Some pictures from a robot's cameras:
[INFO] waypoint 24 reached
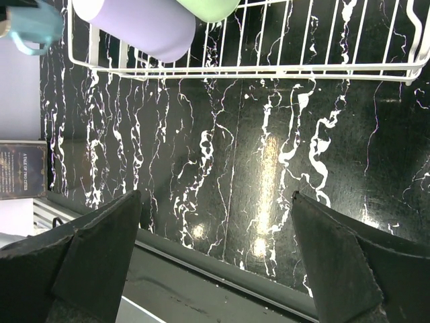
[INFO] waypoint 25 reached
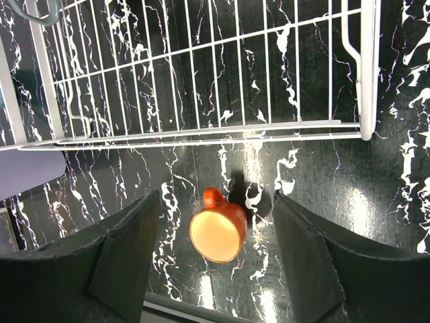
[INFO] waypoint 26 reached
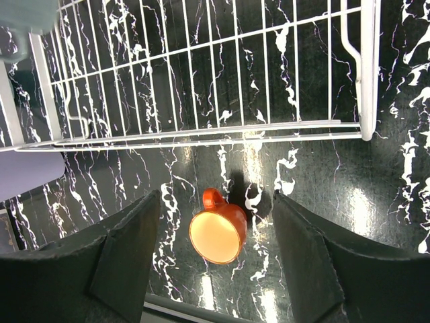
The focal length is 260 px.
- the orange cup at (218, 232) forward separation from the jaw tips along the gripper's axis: 0.047 meters
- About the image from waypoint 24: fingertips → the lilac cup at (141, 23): 0.246 meters
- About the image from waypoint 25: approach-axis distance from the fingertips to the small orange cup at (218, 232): 0.048 meters
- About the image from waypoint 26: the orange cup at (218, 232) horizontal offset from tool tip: right 0.003 meters
